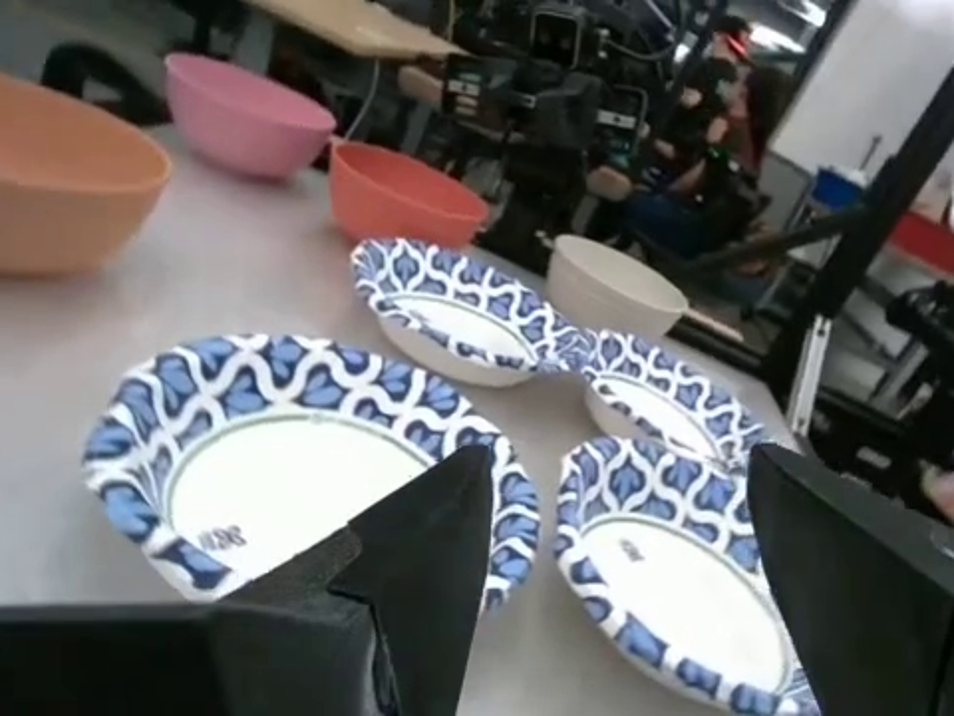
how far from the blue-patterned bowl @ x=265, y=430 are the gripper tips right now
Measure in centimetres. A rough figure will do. approximately 27 cm
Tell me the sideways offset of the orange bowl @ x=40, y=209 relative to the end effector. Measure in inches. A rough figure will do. left by 10 in
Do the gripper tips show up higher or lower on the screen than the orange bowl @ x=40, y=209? lower
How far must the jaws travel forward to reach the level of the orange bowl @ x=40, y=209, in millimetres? approximately 216 mm
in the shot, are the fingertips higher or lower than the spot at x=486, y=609 higher
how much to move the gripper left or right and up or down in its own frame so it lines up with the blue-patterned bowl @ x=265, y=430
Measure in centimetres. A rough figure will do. left by 16 cm, down by 9 cm
